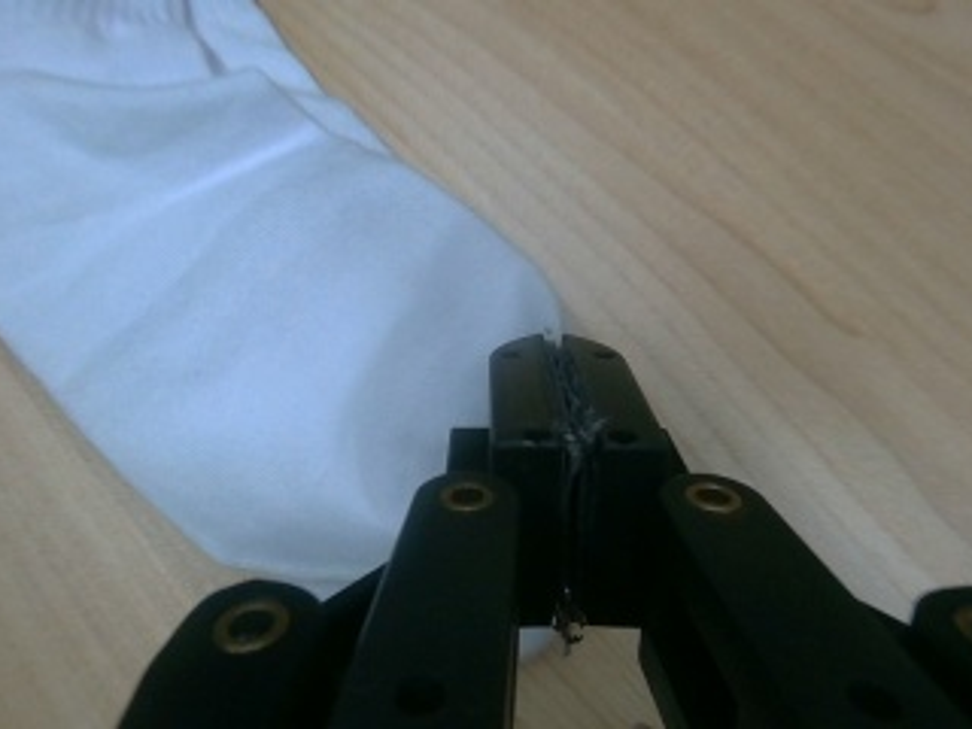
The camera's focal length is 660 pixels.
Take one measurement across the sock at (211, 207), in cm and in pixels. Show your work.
Actual size ~ 9.7 cm
Endpoints: (45, 385), (321, 90)
Size in pixels = sqrt((321 - 45)**2 + (385 - 90)**2) = 404 px
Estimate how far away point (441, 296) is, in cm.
14.6
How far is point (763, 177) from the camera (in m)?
0.169
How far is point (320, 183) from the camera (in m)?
0.159
